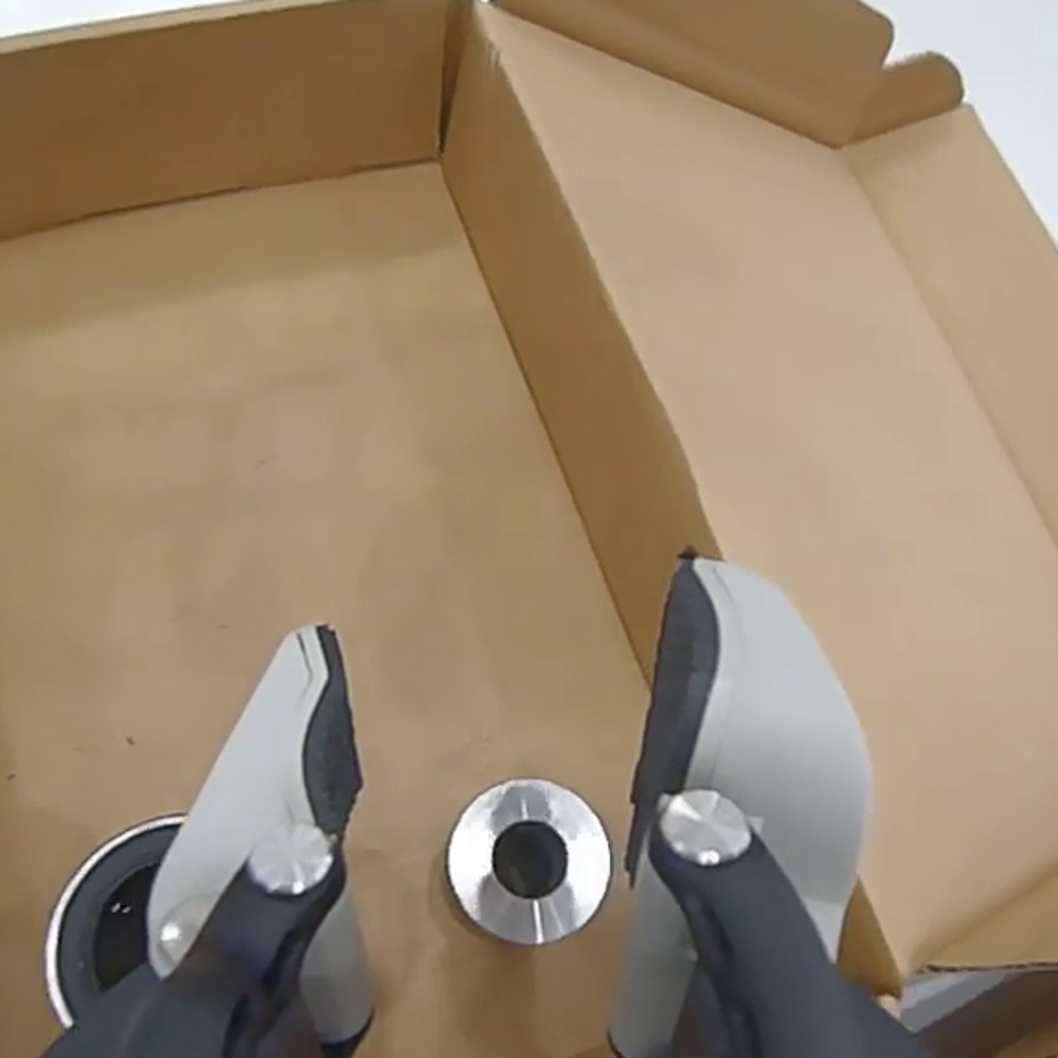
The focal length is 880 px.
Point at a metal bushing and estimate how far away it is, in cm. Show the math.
Pixel: (526, 848)
Edges: (528, 778), (528, 944)
Size in the image = 944 − 778 = 166 px
Actual size ≈ 3.8 cm
Depth = focal length × actual size / size in the image = 880 × 3.8 / 166 = 20.1 cm
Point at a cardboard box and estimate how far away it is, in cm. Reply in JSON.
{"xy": [386, 314], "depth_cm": 30.3}
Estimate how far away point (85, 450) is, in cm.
27.5
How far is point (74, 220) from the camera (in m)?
0.297
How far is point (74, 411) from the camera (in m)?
0.279
